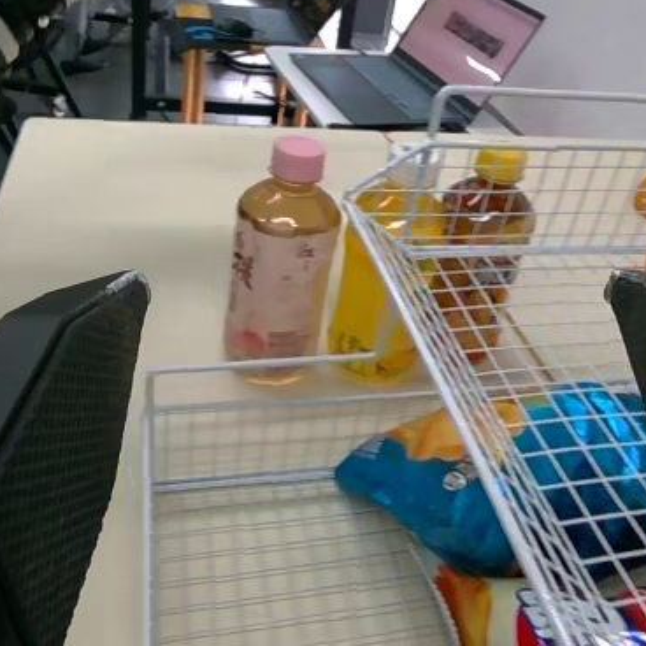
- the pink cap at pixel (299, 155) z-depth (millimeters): 385
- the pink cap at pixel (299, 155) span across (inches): 1.2
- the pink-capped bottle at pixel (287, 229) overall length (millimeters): 136
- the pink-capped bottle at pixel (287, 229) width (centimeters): 6.0
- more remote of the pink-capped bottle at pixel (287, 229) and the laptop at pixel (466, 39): laptop
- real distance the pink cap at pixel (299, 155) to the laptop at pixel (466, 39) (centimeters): 97.6
